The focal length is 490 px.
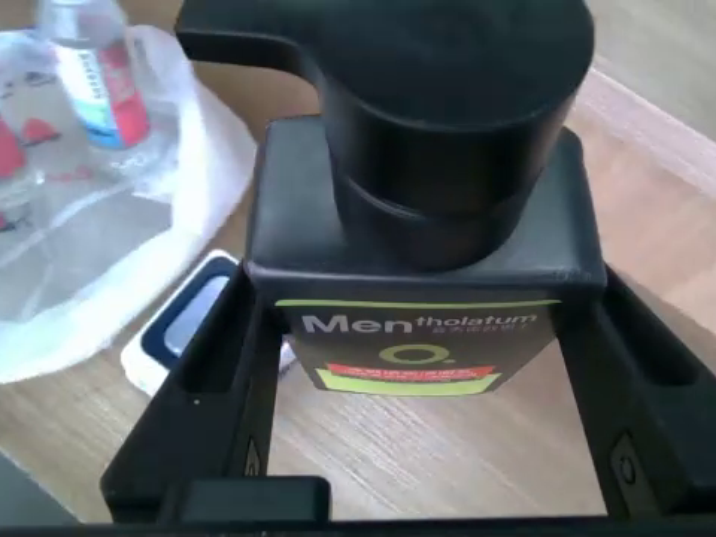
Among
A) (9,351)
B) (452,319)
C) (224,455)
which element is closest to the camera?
(224,455)

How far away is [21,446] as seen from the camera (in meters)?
0.331

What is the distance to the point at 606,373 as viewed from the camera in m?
0.087

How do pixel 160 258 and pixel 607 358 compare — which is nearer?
pixel 607 358

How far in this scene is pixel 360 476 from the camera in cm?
35.0

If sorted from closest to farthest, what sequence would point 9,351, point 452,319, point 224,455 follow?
point 224,455 → point 452,319 → point 9,351

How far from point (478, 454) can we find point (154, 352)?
0.804 ft

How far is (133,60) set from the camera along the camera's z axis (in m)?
0.376

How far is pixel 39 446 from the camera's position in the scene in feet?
1.090

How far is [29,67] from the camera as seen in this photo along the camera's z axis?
416mm

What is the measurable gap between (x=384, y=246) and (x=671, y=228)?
0.411m

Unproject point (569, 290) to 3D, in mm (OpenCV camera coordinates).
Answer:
(38, 4, 86)

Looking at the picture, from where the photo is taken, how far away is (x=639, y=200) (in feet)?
1.304

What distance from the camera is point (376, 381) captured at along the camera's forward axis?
13.9 cm

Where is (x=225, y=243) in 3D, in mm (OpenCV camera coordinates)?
(-111, -21, 409)

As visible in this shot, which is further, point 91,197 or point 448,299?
point 91,197

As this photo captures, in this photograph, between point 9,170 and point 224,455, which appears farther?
point 9,170

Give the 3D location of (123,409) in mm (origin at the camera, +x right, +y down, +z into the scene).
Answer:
(-168, 101, 348)

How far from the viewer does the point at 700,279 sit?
0.413 m

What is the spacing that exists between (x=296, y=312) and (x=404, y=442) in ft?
0.976

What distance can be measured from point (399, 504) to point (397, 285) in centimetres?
31.0

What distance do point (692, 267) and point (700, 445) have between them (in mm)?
420
